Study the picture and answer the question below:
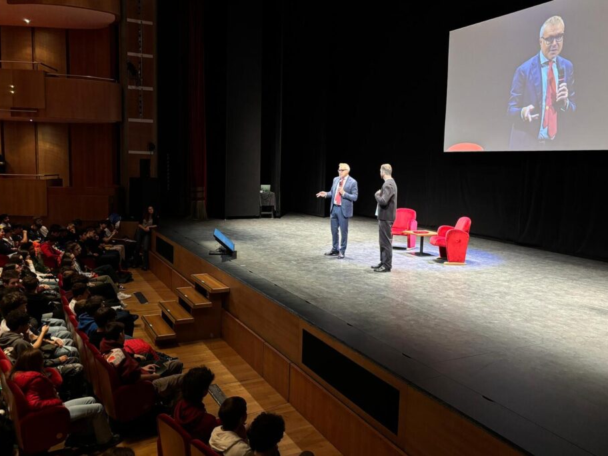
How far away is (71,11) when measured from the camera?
11.9 metres

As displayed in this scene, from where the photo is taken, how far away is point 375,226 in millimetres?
10319

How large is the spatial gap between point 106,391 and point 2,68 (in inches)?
461

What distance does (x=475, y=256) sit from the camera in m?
7.24

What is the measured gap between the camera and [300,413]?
3.97 metres

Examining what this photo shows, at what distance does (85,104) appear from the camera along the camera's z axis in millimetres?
12346

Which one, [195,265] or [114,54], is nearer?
[195,265]

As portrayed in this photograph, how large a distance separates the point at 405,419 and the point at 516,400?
59cm

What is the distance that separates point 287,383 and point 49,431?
1.79 m

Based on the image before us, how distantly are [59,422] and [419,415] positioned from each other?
78.8 inches

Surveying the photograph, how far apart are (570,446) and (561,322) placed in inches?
86.0

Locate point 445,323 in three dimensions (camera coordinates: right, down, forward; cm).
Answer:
(110, 75, 412)

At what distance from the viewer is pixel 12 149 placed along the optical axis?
529 inches

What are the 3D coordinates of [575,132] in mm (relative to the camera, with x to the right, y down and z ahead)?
(3669, -1291, 7114)

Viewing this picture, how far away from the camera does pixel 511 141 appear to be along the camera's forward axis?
804cm

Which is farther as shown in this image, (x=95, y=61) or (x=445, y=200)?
(x=95, y=61)

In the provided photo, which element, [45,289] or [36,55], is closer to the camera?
[45,289]

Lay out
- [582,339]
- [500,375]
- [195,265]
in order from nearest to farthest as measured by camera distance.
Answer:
[500,375], [582,339], [195,265]

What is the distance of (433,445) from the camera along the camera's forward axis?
2.67m

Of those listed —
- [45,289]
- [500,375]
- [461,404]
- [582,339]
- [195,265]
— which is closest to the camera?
[461,404]

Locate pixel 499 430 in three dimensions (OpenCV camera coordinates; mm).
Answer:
(881, 911, 2376)

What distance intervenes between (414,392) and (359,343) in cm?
69

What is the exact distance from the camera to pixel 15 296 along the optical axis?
12.5 feet
